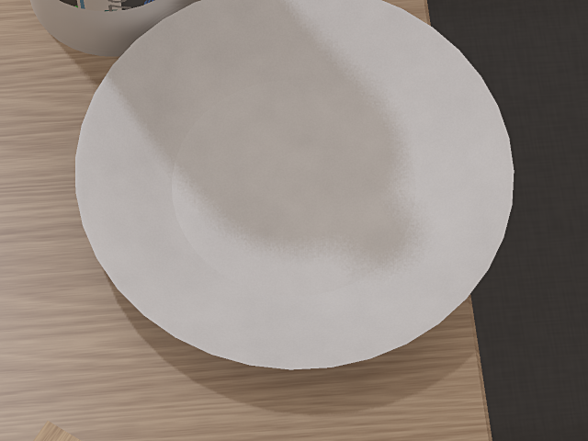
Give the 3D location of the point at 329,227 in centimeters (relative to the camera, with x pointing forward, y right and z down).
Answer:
(76.0, 1.7, 0.3)

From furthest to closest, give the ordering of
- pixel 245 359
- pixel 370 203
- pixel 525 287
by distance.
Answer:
1. pixel 525 287
2. pixel 370 203
3. pixel 245 359

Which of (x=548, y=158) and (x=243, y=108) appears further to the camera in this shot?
(x=548, y=158)

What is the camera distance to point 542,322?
166.1 centimetres

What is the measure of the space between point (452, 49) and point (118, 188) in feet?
0.571

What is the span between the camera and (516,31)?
1819 millimetres

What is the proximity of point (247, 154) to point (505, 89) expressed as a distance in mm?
1046

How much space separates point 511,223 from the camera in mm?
1711

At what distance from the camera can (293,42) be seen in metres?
0.797

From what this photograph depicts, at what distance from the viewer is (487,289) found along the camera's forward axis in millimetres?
1676

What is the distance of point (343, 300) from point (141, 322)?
0.093 m

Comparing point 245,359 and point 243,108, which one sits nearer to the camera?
point 245,359

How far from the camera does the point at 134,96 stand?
0.774 meters

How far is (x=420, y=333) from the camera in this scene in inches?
28.17

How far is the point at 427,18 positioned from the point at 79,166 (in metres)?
0.197

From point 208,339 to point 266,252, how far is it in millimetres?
60

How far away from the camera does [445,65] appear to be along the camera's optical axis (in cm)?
78.2

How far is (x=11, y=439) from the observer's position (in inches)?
28.10

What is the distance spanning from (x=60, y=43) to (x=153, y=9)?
0.191 feet

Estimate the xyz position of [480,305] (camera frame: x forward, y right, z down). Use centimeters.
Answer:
(166.8, 19.2, 8.7)

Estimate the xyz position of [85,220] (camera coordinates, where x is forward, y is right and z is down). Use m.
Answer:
(0.736, -0.094, 0.000)

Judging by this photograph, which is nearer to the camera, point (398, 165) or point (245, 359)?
point (245, 359)

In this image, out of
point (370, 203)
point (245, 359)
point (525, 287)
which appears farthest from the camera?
point (525, 287)
